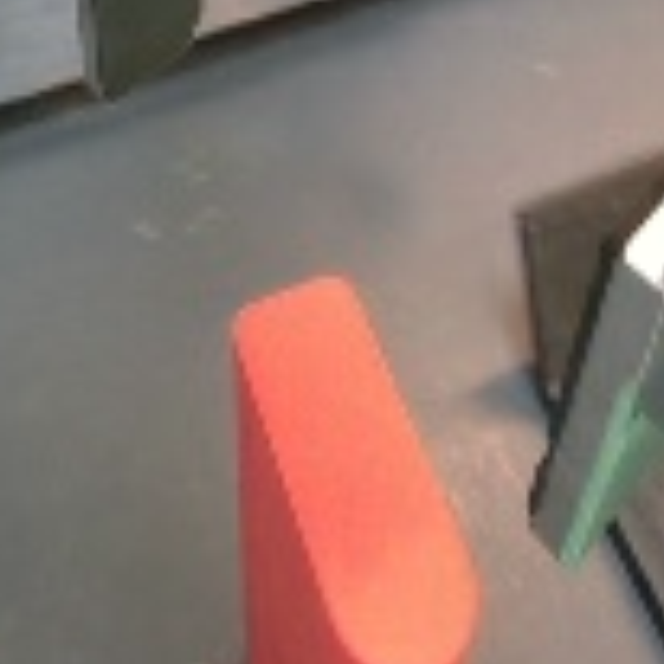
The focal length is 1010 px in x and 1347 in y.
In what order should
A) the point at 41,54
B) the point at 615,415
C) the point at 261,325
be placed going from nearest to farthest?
the point at 615,415 < the point at 261,325 < the point at 41,54

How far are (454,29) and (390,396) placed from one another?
0.777ft

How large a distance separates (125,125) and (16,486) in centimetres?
11.8

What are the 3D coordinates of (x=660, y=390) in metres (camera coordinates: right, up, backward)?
(0.037, -0.005, -0.116)

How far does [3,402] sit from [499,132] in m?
0.185

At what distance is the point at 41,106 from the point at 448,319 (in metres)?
0.157

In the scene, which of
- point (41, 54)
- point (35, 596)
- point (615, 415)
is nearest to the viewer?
point (615, 415)

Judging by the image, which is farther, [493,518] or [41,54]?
[41,54]

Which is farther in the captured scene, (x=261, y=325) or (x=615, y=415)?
(x=261, y=325)

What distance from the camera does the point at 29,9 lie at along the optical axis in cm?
35.1

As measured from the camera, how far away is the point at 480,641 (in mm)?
268

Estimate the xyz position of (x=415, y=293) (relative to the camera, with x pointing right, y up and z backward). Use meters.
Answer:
(0.026, 0.009, -0.327)

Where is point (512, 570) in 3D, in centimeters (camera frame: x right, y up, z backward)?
(5.0, -5.0, -27.9)

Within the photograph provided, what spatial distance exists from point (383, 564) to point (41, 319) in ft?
0.608

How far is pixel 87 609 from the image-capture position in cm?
26.6

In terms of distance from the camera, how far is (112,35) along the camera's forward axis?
15.9 cm

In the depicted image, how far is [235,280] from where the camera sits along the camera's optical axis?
1.071ft

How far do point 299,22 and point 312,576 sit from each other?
0.255 metres

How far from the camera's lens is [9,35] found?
1.147 feet

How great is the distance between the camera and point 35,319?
1.035ft

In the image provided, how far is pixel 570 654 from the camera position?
267mm

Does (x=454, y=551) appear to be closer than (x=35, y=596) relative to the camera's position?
Yes

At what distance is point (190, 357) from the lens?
1.018ft
